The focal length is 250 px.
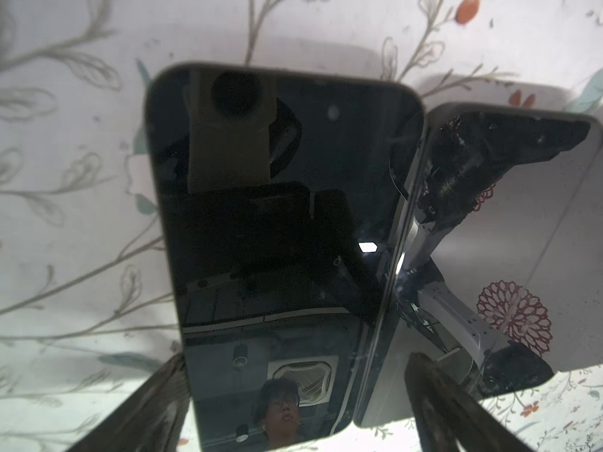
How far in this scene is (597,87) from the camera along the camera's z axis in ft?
0.301

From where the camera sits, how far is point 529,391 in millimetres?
183

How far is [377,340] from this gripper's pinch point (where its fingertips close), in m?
0.034

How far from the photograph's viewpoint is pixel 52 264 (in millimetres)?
71

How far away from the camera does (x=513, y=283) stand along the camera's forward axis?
113mm

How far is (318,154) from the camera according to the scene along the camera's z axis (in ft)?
0.230

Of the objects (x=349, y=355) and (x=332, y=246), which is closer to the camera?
(x=332, y=246)

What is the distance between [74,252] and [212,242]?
38 millimetres

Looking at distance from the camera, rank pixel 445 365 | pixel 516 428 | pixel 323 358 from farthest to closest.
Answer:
pixel 516 428 > pixel 445 365 > pixel 323 358

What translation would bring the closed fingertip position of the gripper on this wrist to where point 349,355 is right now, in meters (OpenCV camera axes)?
(0.020, 0.000, 0.011)

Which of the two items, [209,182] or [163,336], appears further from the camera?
[163,336]

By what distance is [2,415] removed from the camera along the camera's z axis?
86 millimetres

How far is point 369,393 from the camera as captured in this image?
12.1 centimetres

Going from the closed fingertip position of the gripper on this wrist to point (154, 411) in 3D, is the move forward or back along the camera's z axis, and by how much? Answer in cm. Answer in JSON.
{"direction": "back", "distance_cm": 3.0}

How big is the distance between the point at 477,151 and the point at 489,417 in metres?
0.069

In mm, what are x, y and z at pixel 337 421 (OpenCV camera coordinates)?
(18, 90, 126)

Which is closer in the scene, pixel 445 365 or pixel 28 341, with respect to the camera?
pixel 28 341

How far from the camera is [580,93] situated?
91 mm

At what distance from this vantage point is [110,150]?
6.3 cm

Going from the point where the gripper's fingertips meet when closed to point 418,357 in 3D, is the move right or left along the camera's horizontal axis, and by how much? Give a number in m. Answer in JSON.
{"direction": "right", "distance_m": 0.044}

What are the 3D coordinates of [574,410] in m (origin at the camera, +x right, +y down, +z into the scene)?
(0.236, 0.148, 0.220)

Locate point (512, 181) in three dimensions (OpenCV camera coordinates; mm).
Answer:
(73, -15, 88)

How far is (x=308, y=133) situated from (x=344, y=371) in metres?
0.093

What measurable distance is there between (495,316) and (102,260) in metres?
0.160

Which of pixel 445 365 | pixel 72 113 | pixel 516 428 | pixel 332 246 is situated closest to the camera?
pixel 72 113

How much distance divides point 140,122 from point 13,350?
0.079 metres

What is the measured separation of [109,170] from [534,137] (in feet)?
0.413
